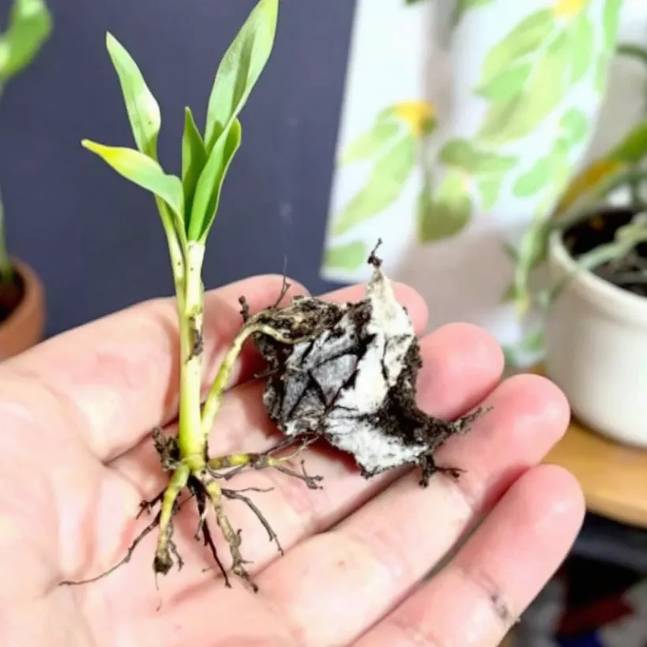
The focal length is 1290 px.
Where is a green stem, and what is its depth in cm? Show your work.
Location: (192, 359)
Endpoints: (190, 466), (193, 242)
Size in the image = √((193 − 190)² + (466 − 242)²) = 224 px
True size ≈ 4.4 cm
Depth = focal length × true size ÷ size in the image = 1290 × 4.4 ÷ 224 = 25.3 cm
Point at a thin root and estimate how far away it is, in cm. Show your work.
Location: (125, 558)
Endpoints: (62, 585), (160, 514)
Size in the image = √((160 − 62)² + (585 − 514)²) = 121 px
True size ≈ 2.3 cm
Depth = focal length × true size ÷ size in the image = 1290 × 2.3 ÷ 121 = 24.5 cm
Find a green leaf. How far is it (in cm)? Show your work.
Location: (136, 99)
Endpoints: (109, 32), (156, 157)
Size in the image = √((156 − 109)² + (157 − 32)²) = 134 px
True size ≈ 2.5 cm
Depth = focal length × true size ÷ size in the image = 1290 × 2.5 ÷ 134 = 24.1 cm
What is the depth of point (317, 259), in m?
0.355
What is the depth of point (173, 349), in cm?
27.1
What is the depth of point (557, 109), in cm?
30.0
